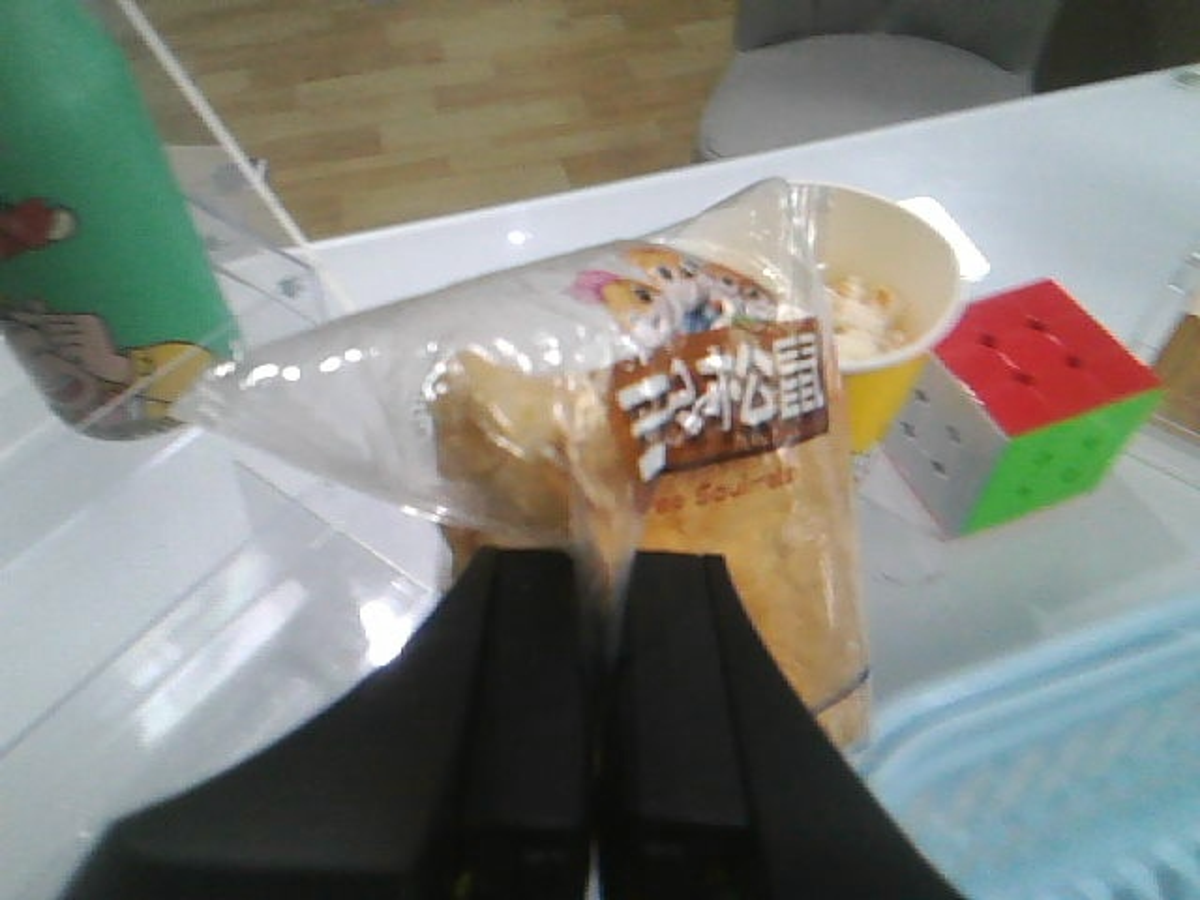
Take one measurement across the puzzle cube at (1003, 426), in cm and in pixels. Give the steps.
Actual size ≈ 12.6 cm
Endpoints: (928, 507), (1098, 325)
Apparent size = √((1098 - 928)² + (507 - 325)²) = 249 px
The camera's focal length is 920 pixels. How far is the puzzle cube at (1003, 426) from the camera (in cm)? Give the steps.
Distance from the camera = focal length · actual size / apparent size = 920 · 12.6 / 249 = 46.6 cm
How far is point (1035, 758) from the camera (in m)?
0.28
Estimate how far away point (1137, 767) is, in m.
0.32
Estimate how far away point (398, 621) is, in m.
0.48
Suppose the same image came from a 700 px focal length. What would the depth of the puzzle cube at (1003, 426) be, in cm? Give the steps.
Distance from the camera = focal length · actual size / apparent size = 700 · 12.6 / 249 = 35.4 cm
